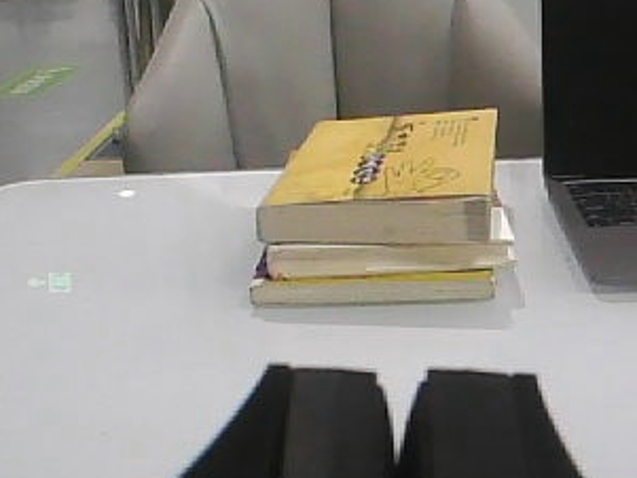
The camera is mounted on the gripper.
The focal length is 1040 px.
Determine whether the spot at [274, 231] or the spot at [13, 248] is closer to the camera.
The spot at [274, 231]

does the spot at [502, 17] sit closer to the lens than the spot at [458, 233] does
No

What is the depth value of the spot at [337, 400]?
11.3 cm

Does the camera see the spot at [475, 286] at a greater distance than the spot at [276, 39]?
No

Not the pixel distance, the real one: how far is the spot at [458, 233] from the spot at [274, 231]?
11.5 cm

